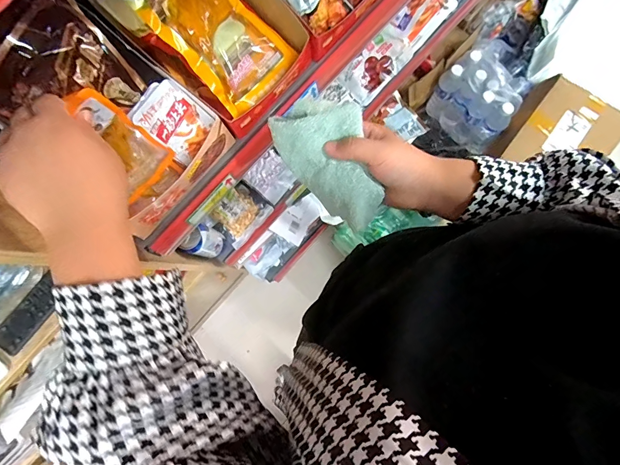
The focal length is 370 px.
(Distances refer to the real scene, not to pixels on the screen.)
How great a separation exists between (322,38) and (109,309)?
41.6cm

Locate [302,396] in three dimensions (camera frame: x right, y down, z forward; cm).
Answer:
(-0.5, 12.0, 26.7)

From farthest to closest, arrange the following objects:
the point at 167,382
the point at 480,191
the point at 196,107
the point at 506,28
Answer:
the point at 506,28 → the point at 196,107 → the point at 480,191 → the point at 167,382

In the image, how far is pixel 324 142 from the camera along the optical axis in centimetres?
37.3

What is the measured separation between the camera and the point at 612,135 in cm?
99.3

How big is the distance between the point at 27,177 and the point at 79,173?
34 mm

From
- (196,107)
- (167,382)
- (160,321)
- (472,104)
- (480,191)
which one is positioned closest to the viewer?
(167,382)

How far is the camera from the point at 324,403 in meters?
0.237

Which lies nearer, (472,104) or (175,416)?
(175,416)

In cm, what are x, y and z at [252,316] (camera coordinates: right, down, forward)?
(-21.8, 31.9, 138.9)

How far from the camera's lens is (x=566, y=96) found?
3.332 ft

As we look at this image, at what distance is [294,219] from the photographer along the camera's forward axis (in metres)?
1.059

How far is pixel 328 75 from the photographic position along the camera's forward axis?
0.531 meters

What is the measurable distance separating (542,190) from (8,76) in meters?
0.566

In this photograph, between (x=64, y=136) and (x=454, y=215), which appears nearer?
(x=64, y=136)

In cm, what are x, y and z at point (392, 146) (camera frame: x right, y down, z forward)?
(8.2, -8.5, 36.2)

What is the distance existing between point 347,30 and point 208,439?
49.9 centimetres

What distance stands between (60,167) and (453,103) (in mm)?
1071

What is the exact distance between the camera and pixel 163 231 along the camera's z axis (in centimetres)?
48.8

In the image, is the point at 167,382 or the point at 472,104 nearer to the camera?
the point at 167,382

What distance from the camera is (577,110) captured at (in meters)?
1.012

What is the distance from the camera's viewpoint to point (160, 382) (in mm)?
256

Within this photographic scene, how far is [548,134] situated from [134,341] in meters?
1.103
